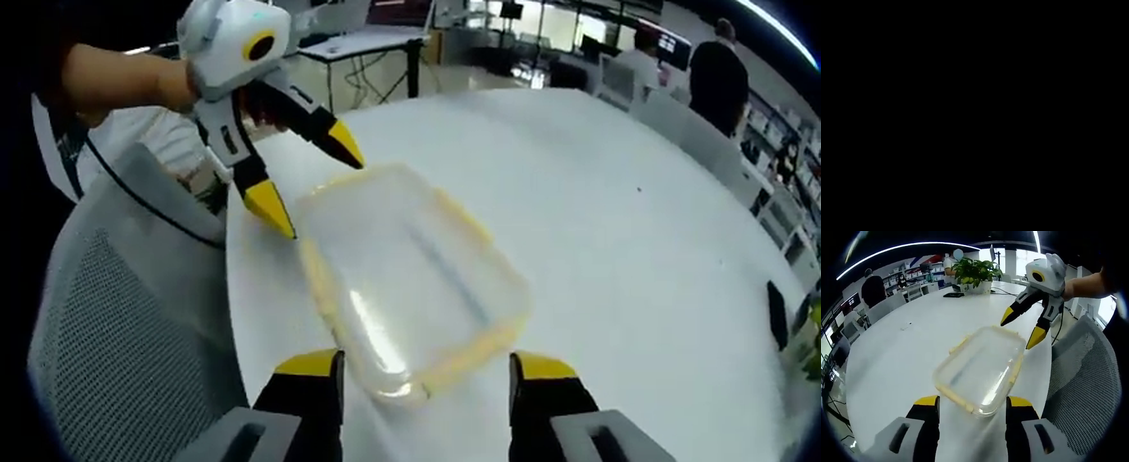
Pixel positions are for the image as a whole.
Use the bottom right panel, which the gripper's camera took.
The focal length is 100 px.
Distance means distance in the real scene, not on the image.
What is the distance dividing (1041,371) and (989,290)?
71.9 centimetres

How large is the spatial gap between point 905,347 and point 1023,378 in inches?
14.33

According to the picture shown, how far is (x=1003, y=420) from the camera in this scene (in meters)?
0.145

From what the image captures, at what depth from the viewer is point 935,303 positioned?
0.630 metres

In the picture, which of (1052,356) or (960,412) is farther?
(1052,356)

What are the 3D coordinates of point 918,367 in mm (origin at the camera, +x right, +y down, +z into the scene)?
(-143, 46, 235)

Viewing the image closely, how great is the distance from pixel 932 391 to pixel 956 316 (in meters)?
0.338

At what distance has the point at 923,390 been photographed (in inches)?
7.49

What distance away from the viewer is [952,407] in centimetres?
16.9

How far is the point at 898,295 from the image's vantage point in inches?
28.80

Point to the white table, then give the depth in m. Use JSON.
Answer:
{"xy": [893, 356], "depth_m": 0.268}

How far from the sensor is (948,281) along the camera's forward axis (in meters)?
1.342

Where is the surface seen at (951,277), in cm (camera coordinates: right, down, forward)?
(-33.9, -109.8, 122.7)

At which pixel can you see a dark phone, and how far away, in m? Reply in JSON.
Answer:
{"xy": [951, 295], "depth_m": 0.722}

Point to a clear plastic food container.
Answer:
(979, 368)

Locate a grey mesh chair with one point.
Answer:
[1081, 385]

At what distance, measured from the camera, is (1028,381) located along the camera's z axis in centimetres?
20.0

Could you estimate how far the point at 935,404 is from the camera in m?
0.084

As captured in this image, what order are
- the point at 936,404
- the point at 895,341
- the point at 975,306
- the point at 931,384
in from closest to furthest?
the point at 936,404
the point at 931,384
the point at 895,341
the point at 975,306

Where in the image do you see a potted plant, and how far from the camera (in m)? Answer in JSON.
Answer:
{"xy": [972, 272], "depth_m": 0.594}

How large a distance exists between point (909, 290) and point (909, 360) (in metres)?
3.208

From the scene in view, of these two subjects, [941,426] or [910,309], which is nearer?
[941,426]
